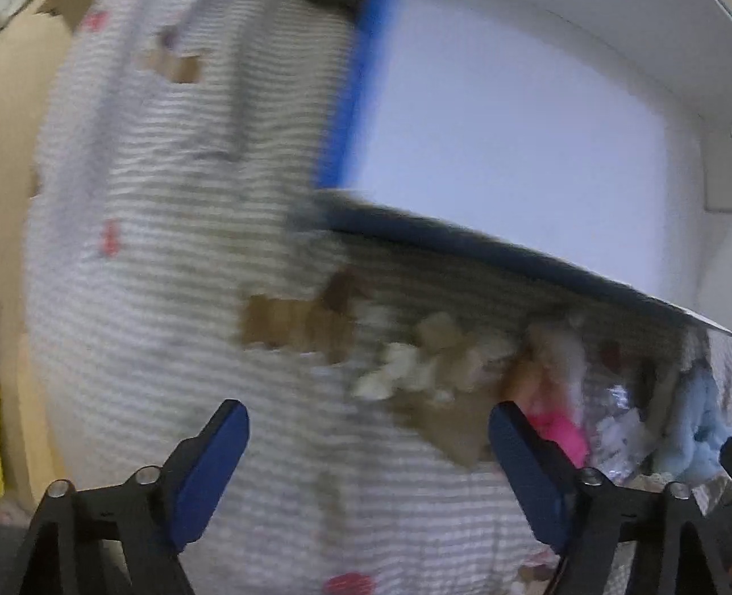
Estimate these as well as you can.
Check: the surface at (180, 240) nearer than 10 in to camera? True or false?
True.
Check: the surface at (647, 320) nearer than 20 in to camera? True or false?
True.
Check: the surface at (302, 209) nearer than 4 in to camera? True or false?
False.
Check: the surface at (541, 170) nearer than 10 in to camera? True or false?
True.
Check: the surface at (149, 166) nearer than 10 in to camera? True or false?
True.
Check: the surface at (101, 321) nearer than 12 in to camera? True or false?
True.
